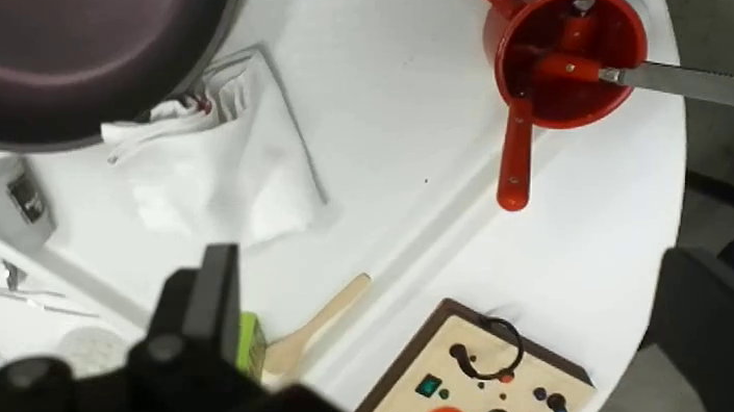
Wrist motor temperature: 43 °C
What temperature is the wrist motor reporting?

The wrist motor is reporting 43 °C.

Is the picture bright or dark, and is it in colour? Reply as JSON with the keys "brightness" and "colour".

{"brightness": "bright", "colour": true}

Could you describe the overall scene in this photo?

A white table with a curved edge is seen from above, holding a dark pan, a folded white cloth, a red container with red-handled utensils in it, and a wooden utensil. At the bottom is a board fitted with a black cable and small coloured parts. Dark gripper parts show at the edges of the view.

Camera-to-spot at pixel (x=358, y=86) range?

56.1 cm.

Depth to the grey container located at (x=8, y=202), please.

56.0 cm.

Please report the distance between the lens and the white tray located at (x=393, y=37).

54.7 cm.

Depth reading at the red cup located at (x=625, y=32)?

47.9 cm.

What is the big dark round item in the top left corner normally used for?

Cooking food

